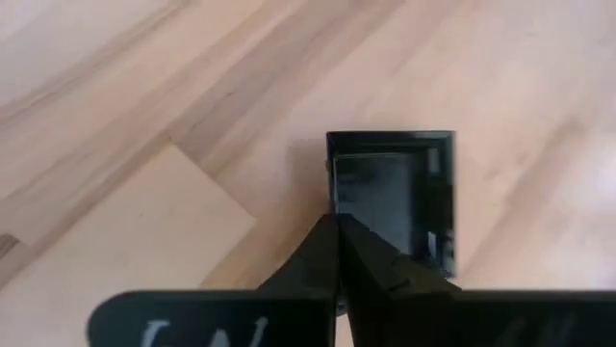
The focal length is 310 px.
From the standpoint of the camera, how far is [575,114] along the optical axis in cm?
17.5

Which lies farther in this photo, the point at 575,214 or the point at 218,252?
the point at 575,214

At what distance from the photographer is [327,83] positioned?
0.401 feet

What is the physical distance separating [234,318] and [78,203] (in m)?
0.09

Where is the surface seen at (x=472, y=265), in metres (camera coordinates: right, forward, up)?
(0.080, 0.154, -0.044)

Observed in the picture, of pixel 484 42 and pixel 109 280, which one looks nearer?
pixel 109 280

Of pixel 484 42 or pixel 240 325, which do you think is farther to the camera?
pixel 484 42

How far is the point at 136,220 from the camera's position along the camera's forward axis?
0.10 meters

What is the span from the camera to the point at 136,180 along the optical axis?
0.332 ft

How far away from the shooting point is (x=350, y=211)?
0.12 metres

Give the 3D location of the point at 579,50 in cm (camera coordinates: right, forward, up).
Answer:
(15.2, 17.4, 7.1)

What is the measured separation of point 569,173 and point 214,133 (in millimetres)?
194

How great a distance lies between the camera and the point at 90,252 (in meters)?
0.10

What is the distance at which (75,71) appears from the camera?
9.4cm

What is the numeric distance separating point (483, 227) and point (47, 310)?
0.18m

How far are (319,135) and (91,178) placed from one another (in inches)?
3.07

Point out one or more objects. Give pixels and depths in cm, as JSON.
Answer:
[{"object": "square black plate", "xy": [395, 201], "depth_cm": 12.3}, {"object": "wooden table", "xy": [144, 145], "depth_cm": 10.1}]

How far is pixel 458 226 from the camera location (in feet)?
0.49
